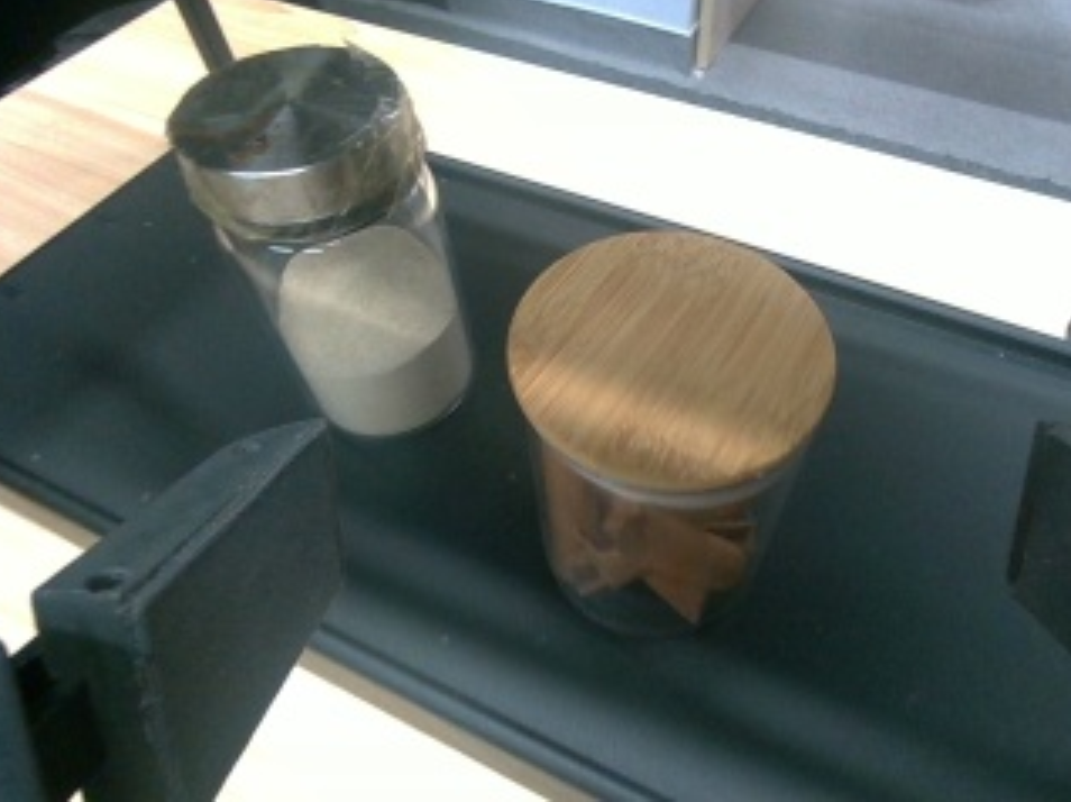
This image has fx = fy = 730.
Question: If the robot picked up the metal lid @ 298,139, would it need to carry it left or right to reach the black rack @ 937,665?
Answer: right

Question: In image coordinates, must the wooden lid @ 671,355 move up or down to reach the metal lid @ 298,139?
Answer: up

Question: in the frame, does the metal lid @ 298,139 sit left or right of the wooden lid @ 671,355?
Answer: left

Question: Which way, up or down in the image, would the wooden lid @ 671,355 have to slide to end up at the black rack @ 937,665?
Answer: down

Question: Is the measured width of the wooden lid @ 671,355 above 3 centimetres?
Answer: yes

